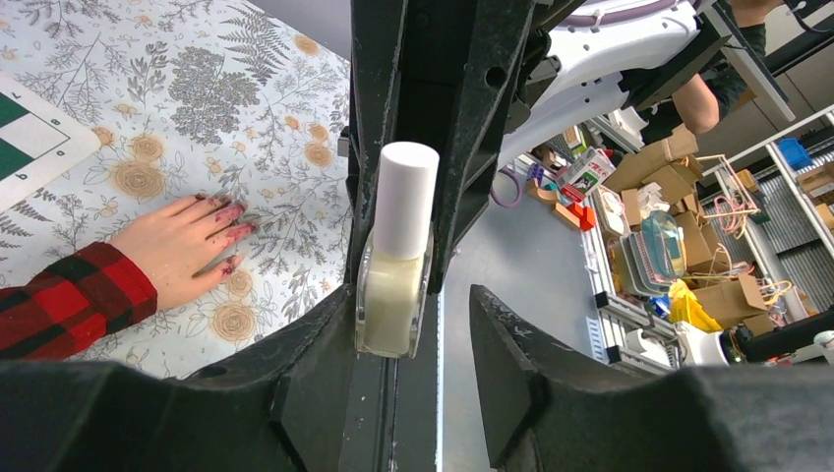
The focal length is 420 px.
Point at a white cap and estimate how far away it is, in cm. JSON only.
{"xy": [409, 159], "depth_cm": 10.9}
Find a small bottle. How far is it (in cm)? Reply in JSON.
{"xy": [391, 284], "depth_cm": 12.0}
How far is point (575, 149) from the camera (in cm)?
110.2
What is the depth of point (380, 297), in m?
0.121
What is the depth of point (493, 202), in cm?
78.2
